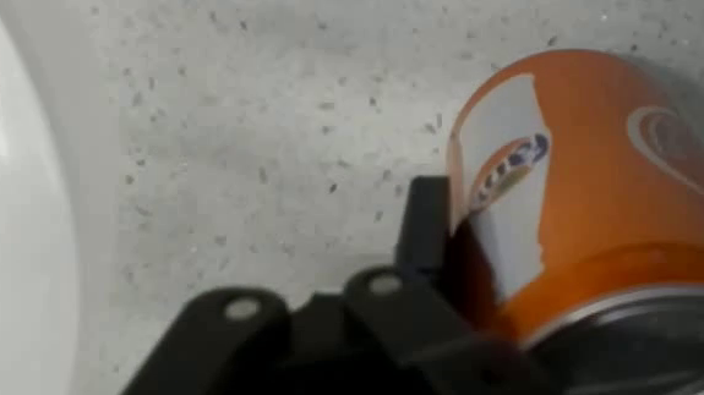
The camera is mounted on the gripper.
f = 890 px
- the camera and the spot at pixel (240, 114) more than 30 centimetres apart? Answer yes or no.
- No
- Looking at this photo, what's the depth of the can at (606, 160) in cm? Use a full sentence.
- Relative to the camera, the can at (606, 160) sits at a depth of 14.7 centimetres.
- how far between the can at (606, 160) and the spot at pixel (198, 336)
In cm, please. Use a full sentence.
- Taking depth into account, the can at (606, 160) and the spot at pixel (198, 336) are 7.3 centimetres apart.
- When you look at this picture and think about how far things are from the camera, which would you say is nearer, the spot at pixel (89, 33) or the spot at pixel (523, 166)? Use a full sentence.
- Between the spot at pixel (89, 33) and the spot at pixel (523, 166), the one more in the foreground is the spot at pixel (523, 166).
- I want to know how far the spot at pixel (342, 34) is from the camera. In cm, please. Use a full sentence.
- The spot at pixel (342, 34) has a depth from the camera of 21.0 centimetres.
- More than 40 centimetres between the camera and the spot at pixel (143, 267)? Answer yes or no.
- No
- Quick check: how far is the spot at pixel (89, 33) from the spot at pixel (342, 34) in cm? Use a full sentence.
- The Euclidean distance from the spot at pixel (89, 33) to the spot at pixel (342, 34) measures 5.8 centimetres.
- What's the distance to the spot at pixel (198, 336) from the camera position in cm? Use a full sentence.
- The range from the camera to the spot at pixel (198, 336) is 11.5 centimetres.
